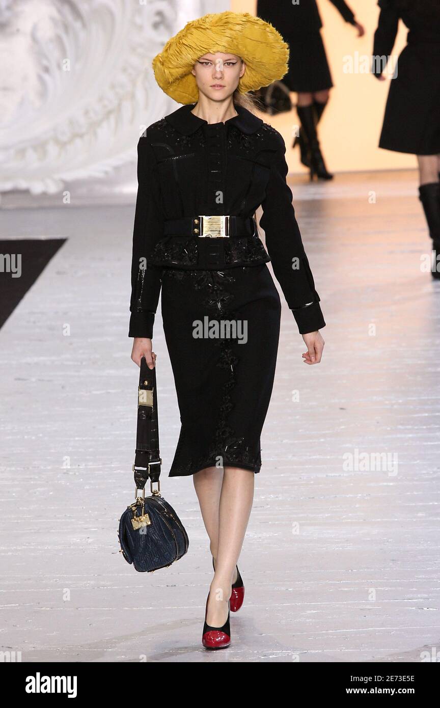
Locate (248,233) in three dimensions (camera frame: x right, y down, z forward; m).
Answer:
(0.05, -0.23, 4.36)

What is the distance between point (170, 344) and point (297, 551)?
2.97ft

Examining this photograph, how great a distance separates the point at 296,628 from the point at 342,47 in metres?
18.1

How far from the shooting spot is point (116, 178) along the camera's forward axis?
59.5 ft

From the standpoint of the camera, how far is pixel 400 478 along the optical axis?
6.09 metres

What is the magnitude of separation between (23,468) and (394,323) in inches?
133

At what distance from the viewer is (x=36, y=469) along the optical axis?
6.36 meters

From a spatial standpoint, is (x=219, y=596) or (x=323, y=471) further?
(x=323, y=471)

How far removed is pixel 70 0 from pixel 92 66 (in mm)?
536

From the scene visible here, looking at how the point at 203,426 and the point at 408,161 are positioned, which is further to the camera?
the point at 408,161

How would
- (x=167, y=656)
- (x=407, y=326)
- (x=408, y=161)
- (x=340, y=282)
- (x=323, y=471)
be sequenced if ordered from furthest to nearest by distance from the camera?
(x=408, y=161) > (x=340, y=282) > (x=407, y=326) > (x=323, y=471) > (x=167, y=656)

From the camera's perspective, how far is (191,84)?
14.7ft

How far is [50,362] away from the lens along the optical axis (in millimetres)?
8664

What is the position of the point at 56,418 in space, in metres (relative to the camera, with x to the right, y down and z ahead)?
(-0.52, 0.21, 7.31)

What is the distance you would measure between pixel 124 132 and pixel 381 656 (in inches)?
550

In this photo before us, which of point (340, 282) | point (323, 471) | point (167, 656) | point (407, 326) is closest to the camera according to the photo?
point (167, 656)

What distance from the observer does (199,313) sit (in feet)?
14.1

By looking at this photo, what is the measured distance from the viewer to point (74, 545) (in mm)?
5293

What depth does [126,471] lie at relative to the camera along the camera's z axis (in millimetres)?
6281

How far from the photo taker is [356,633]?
433 cm

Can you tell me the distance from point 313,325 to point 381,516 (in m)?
1.18

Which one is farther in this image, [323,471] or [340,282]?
[340,282]

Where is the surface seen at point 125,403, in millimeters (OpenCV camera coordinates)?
(-314, 162, 7598)
